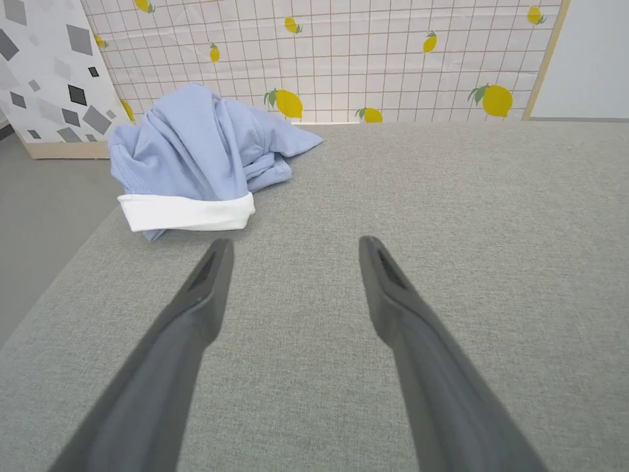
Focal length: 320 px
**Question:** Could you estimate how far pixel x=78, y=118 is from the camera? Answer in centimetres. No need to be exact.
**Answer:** roughly 105 cm

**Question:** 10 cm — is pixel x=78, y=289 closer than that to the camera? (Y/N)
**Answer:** N

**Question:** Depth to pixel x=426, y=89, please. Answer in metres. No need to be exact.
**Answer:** roughly 0.90 m

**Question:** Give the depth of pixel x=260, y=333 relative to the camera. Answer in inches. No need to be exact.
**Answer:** roughly 9 in

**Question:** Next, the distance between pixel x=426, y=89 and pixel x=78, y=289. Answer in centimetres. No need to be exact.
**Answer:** roughly 94 cm

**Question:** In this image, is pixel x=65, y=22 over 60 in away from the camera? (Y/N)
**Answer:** N

